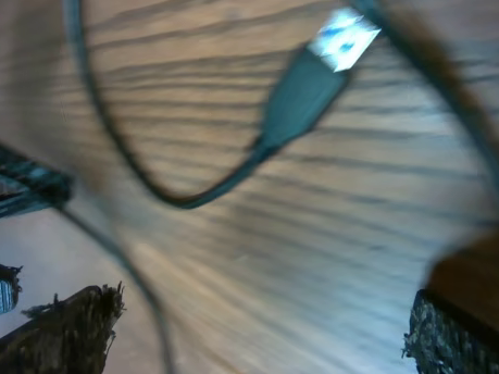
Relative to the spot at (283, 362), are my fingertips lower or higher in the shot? higher
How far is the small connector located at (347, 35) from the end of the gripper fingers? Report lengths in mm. 76
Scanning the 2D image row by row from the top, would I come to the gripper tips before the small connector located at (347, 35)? no
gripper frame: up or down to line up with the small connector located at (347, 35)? up
